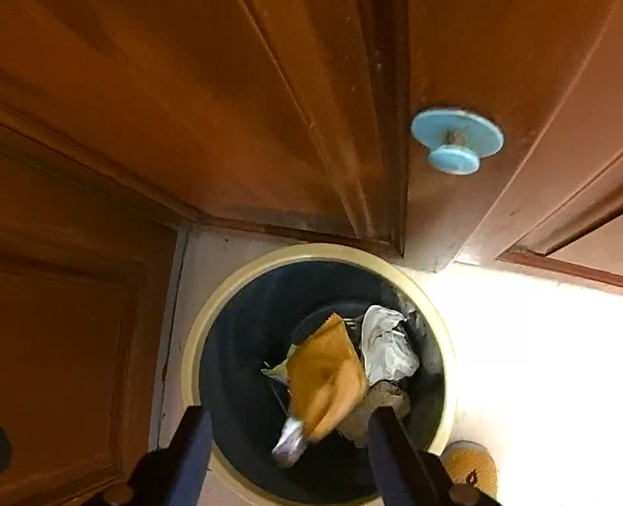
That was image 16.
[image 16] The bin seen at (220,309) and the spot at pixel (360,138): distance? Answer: roughly 22.2 centimeters
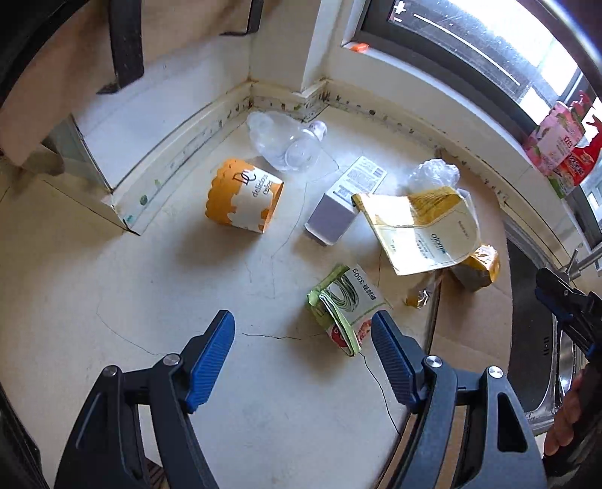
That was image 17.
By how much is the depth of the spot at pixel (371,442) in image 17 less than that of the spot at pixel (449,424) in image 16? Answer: 15.2 centimeters
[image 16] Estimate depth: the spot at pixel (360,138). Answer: roughly 19.5 centimeters
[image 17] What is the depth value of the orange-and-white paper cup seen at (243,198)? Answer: roughly 17.0 centimeters
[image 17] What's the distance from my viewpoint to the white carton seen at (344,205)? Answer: roughly 19.8 centimeters
